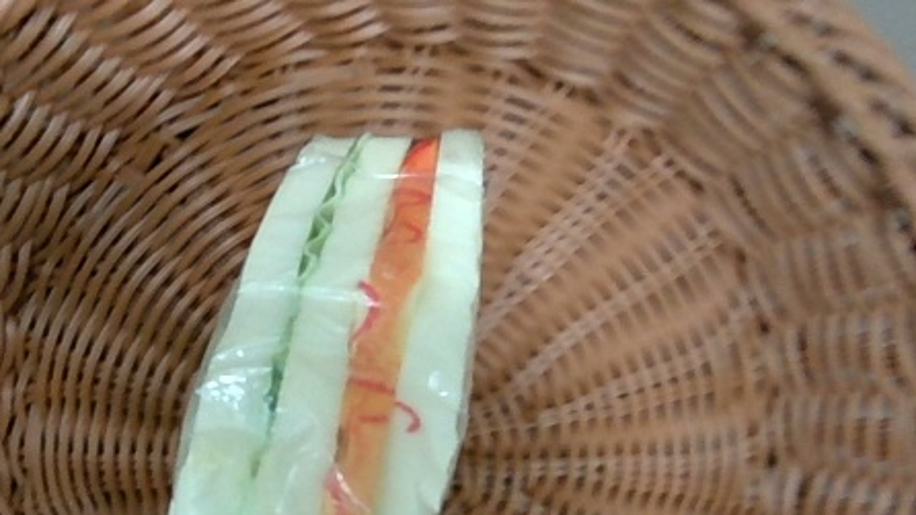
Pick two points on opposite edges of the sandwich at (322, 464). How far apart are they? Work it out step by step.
True size ≈ 4.9 cm
Edge pixels: (181, 436), (447, 489)
Size in the image = √((447 - 181)² + (489 - 436)²) = 271 px
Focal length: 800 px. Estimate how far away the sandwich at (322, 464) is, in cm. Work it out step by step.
Distance from the camera = focal length · true size / size in the image = 800 · 4.9 / 271 = 14.5 cm
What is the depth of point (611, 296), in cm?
22.1
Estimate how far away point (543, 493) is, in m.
0.230
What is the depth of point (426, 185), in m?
0.187
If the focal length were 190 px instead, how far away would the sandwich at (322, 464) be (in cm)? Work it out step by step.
Distance from the camera = focal length · true size / size in the image = 190 · 4.9 / 271 = 3.4 cm
